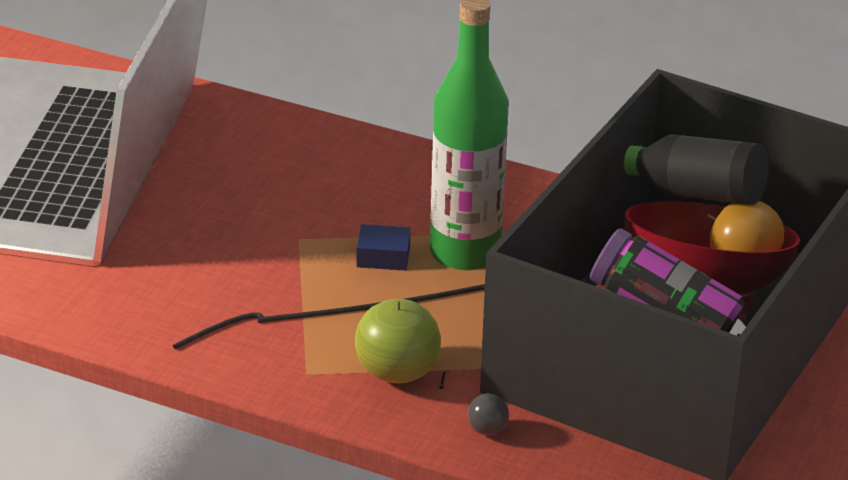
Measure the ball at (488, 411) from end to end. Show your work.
Actual span ≈ 3.9 cm
Opposite edges: (488, 394), (488, 435)
Apparent span = 435 - 394 = 41 px
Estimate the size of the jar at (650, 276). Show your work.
Actual span ≈ 13.8 cm
Opposite edges: (601, 252), (736, 319)
Apparent span = √((736 - 601)² + (319 - 252)²) = 151 px
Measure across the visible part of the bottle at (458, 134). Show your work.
Actual span ≈ 7.4 cm
Opposite edges: (433, 133), (506, 136)
Apparent span = √((506 - 433)² + (136 - 133)²) = 73 px
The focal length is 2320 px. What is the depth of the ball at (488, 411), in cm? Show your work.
Distance from the camera = focal length · actual span / apparent span = 2320 · 3.9 / 41 = 220.7 cm
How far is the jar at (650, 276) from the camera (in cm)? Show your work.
Distance from the camera = focal length · actual span / apparent span = 2320 · 13.8 / 151 = 212.0 cm
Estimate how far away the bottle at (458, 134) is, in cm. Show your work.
Distance from the camera = focal length · actual span / apparent span = 2320 · 7.4 / 73 = 235.2 cm
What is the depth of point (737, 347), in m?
2.076
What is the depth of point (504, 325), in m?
2.207
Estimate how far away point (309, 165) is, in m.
2.581
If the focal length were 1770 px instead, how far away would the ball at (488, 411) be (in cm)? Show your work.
Distance from the camera = focal length · actual span / apparent span = 1770 · 3.9 / 41 = 168.4 cm
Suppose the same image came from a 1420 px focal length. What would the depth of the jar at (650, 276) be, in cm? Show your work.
Distance from the camera = focal length · actual span / apparent span = 1420 · 13.8 / 151 = 129.8 cm
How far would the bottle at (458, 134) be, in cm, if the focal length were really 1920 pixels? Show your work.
Distance from the camera = focal length · actual span / apparent span = 1920 · 7.4 / 73 = 194.6 cm
